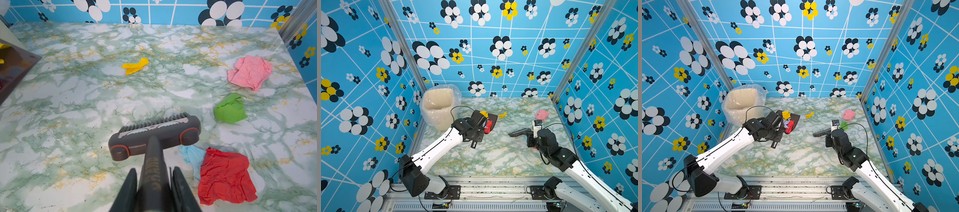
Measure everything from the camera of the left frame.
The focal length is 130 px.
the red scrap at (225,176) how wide Something like 9 centimetres.
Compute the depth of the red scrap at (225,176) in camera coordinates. Roughly 25 centimetres from the viewpoint.
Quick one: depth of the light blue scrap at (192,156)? The depth is 28 centimetres.
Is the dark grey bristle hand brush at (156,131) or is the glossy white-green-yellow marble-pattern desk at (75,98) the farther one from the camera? I think the glossy white-green-yellow marble-pattern desk.
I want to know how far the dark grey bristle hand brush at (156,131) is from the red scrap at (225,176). 18 centimetres
